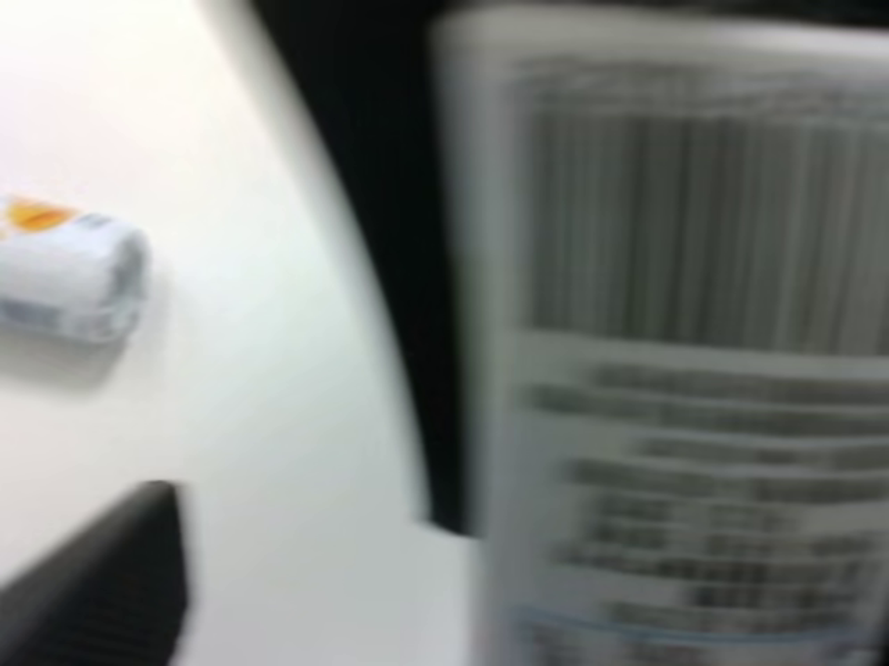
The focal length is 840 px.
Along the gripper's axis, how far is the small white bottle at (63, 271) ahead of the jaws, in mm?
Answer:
185
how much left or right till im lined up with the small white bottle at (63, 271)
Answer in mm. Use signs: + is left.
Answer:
+136
